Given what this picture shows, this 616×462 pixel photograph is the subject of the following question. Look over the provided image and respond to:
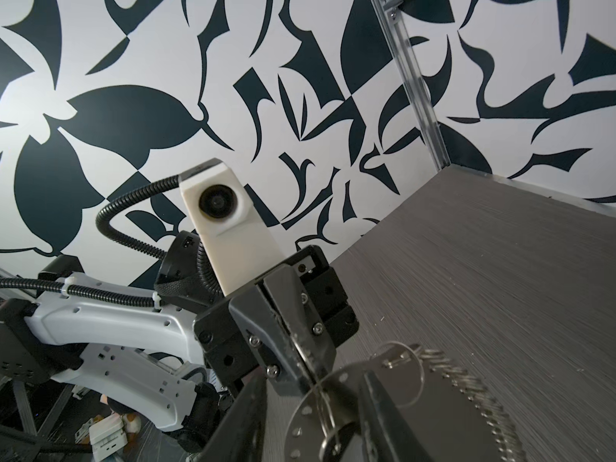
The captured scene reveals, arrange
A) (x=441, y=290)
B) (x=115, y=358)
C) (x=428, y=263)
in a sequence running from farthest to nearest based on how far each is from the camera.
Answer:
1. (x=428, y=263)
2. (x=441, y=290)
3. (x=115, y=358)

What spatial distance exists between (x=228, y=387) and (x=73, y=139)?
0.621m

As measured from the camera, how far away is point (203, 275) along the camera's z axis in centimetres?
23.4

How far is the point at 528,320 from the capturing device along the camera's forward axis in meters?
0.361

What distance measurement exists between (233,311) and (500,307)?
42.6cm

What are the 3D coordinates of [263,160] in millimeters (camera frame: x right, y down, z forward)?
(-110, -162, 645)

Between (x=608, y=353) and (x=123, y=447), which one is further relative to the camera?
(x=123, y=447)

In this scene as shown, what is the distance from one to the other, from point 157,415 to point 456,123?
32.26 inches

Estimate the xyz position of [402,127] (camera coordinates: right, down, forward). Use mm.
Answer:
(259, -265, 701)

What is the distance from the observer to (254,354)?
0.514 ft

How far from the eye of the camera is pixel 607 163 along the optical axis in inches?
15.27

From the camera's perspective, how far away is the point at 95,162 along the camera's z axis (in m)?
0.560

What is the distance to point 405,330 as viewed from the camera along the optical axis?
46.1 centimetres

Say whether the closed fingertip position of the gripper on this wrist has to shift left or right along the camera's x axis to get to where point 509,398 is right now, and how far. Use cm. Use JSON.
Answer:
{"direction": "right", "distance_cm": 25.6}

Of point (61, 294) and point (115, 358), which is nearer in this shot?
point (61, 294)

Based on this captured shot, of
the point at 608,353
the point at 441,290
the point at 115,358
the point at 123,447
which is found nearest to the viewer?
the point at 608,353

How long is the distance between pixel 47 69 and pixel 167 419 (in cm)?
61.8

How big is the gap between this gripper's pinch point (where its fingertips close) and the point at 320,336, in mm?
71

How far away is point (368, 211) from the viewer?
77.6cm

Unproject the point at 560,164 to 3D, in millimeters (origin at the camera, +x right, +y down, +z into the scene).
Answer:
(454, -112, 454)

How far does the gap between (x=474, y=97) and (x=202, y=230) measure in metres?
0.615

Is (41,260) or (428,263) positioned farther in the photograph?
(41,260)

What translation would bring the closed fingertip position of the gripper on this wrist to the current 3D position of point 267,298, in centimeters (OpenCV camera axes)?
(-2.4, -1.5, 5.6)

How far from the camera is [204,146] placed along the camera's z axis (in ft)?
1.974

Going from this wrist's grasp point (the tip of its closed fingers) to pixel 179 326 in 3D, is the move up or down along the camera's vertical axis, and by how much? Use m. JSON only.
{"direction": "down", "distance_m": 0.048}

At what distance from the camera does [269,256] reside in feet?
0.592

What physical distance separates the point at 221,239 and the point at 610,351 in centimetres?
44.9
